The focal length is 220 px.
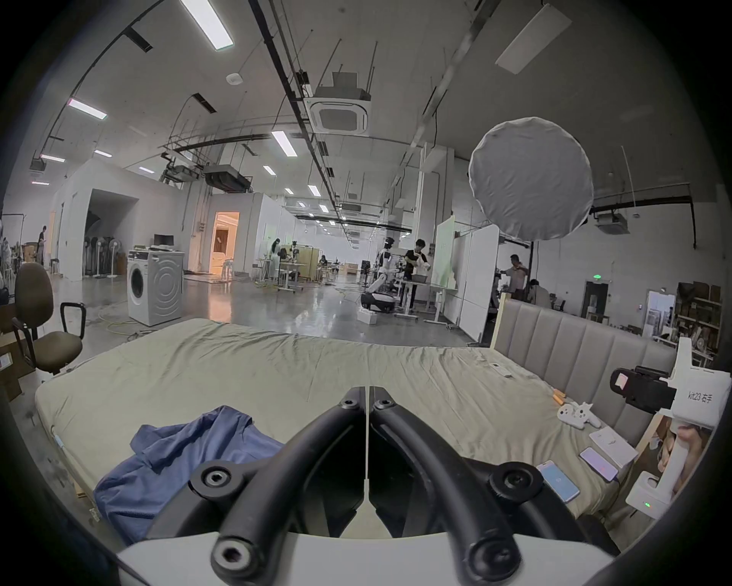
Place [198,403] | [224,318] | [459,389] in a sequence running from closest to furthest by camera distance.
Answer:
[198,403] → [459,389] → [224,318]

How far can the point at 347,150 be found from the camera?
6513 millimetres

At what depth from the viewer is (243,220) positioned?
628.6 centimetres

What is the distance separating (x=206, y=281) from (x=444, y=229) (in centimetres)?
623.5

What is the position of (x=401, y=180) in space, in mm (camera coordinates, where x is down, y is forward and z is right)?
(-4060, 7051, 1245)

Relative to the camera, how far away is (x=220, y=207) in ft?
19.943

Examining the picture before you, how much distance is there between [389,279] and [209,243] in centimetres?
622.2

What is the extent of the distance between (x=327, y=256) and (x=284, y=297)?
3.214m

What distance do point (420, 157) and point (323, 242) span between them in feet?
14.645

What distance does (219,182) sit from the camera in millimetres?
5294

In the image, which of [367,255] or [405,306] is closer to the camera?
[405,306]

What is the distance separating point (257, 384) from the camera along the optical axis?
24.47 inches

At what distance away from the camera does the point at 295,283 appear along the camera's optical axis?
6449 millimetres

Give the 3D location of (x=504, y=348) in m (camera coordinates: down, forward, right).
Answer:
(0.344, 1.158, 0.862)

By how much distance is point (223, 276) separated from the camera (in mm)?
5568

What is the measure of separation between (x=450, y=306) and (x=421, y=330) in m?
1.146

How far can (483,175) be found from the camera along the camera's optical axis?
112.5 centimetres

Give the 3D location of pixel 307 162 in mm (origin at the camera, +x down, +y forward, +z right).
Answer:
(-4581, 6496, -2068)

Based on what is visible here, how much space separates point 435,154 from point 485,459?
5.086 m

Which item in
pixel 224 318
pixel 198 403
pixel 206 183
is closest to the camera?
pixel 198 403

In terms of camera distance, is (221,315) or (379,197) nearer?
(221,315)

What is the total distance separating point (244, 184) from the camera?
19.617 ft

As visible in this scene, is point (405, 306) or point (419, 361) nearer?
point (419, 361)
